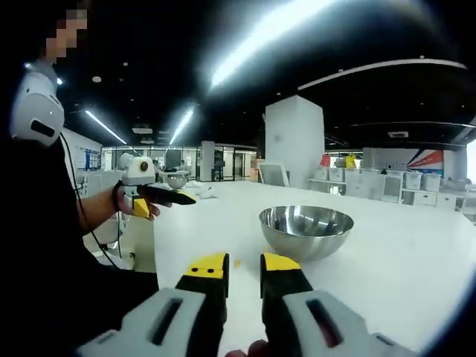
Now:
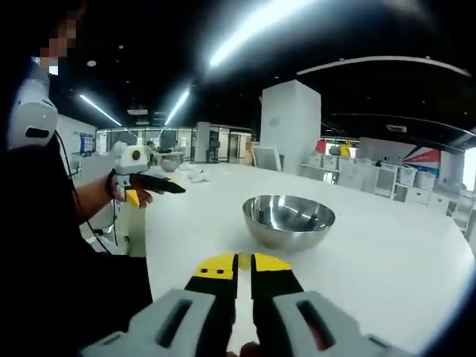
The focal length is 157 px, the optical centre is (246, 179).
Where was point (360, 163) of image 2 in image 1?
[366, 172]
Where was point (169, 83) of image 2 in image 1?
[173, 102]
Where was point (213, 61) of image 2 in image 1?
[215, 79]
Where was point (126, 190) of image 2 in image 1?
[134, 200]
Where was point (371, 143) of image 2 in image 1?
[374, 152]
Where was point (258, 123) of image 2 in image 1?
[262, 141]
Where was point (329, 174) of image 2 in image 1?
[335, 187]
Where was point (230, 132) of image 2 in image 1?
[235, 150]
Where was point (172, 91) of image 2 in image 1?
[176, 109]
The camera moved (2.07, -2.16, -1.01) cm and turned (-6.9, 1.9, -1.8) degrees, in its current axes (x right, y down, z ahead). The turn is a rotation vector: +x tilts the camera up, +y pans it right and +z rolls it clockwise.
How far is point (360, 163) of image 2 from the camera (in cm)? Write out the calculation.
Same point in image 1: (366, 172)
Lens distortion: too large to triangulate
Estimated depth ≈ 191.1 cm
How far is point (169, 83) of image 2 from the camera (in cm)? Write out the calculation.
Same point in image 1: (173, 102)
Lens distortion: too large to triangulate
Estimated depth ≈ 326.3 cm
